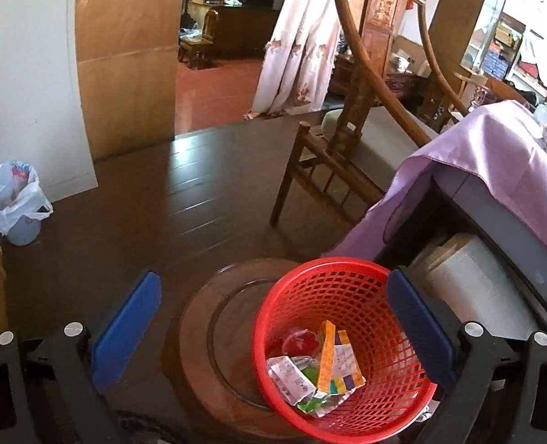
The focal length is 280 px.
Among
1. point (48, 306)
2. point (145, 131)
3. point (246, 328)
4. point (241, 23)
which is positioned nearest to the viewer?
point (246, 328)

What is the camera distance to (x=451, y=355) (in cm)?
6.1

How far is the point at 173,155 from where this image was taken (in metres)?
1.279

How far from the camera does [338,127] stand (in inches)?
26.39

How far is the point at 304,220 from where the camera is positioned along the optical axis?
115.2cm

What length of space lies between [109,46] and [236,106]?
115.2 centimetres

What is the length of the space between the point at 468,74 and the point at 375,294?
2588 millimetres

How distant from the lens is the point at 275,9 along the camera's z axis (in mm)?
2823

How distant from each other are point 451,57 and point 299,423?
2.817m

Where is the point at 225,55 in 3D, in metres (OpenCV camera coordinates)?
(-0.558, -1.901, 2.761)

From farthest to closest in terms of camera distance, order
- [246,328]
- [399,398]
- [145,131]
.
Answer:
[145,131] → [246,328] → [399,398]

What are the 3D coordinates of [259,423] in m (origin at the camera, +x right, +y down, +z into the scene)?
(-0.020, 0.286, 0.318)

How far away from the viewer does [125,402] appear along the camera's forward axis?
558mm

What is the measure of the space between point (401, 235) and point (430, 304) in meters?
0.367

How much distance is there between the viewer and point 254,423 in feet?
1.037

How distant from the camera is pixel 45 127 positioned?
68.1cm

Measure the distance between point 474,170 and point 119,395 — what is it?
0.886m

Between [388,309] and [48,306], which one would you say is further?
[48,306]

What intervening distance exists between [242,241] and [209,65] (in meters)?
2.314

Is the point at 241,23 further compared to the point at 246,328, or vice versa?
the point at 241,23

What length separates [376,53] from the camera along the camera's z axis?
0.742 m

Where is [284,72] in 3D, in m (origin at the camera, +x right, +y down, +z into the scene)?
(0.074, -1.022, 1.714)

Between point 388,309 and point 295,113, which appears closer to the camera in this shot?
point 388,309
